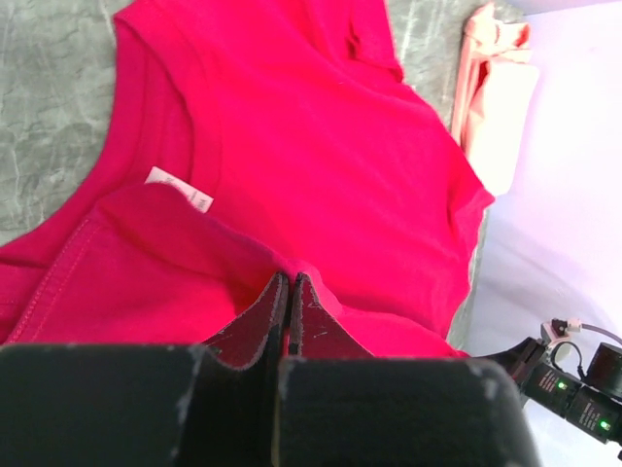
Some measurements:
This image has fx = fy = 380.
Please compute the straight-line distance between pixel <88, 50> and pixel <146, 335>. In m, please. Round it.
0.17

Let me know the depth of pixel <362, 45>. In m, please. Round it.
0.33

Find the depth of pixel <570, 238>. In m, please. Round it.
0.66

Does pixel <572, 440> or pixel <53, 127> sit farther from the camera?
pixel <572, 440>

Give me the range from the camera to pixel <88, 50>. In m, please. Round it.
0.20

